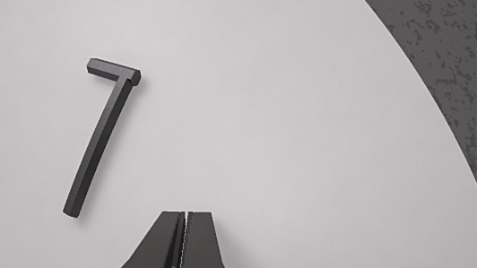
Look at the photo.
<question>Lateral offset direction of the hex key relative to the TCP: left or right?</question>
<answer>Left</answer>
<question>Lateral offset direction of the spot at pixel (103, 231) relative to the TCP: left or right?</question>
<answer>Left</answer>
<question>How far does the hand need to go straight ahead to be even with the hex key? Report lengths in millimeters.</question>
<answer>22 millimetres</answer>
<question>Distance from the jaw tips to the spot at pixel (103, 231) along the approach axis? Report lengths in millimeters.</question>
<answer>5 millimetres</answer>
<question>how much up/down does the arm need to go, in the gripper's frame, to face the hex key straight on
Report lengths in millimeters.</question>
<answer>Up 27 millimetres</answer>
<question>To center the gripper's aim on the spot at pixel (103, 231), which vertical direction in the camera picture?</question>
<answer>Down</answer>
